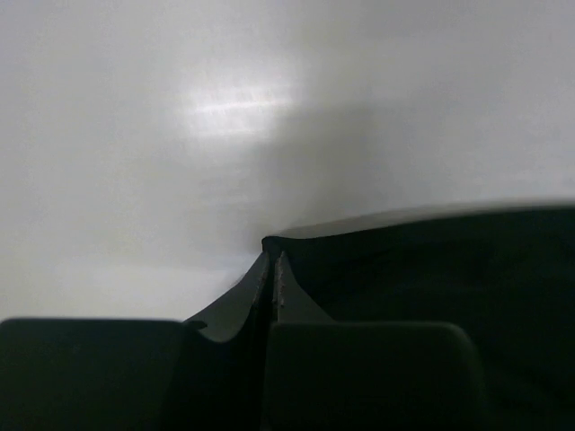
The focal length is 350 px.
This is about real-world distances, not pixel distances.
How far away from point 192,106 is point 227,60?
0.074 feet

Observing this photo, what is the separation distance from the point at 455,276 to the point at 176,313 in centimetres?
13.5

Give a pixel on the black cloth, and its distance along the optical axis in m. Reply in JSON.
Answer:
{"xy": [431, 269], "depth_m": 0.155}

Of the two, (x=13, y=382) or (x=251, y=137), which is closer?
(x=13, y=382)

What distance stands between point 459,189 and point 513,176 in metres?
0.02

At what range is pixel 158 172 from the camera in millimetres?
151

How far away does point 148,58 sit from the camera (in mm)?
134

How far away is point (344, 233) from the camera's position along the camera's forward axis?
153 millimetres

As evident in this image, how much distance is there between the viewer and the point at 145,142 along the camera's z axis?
14.7cm

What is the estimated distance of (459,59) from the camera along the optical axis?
12.4 centimetres

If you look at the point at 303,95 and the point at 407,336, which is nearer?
the point at 407,336

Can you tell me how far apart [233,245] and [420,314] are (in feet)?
0.30

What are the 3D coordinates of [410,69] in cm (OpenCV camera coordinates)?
(4.4, -5.4, 12.7)

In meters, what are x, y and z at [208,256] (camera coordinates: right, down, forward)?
(-0.037, 0.017, 0.164)

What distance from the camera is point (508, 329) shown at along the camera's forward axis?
0.16m

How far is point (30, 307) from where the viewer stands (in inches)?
7.37

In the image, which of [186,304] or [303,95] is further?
[186,304]

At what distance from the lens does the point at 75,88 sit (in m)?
0.14
